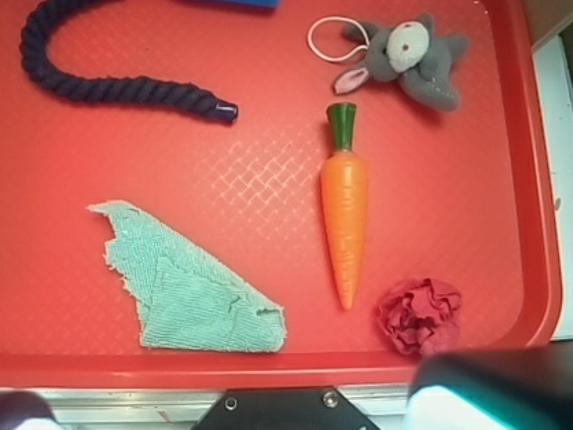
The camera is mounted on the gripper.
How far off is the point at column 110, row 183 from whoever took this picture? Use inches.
11.4 in.
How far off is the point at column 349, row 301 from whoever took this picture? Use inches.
11.3 in.
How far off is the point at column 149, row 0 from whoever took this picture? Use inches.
12.3 in.
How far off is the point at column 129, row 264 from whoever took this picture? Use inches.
10.9 in.
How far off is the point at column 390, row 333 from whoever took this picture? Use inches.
11.3 in.
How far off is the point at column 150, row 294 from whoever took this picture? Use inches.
10.8 in.
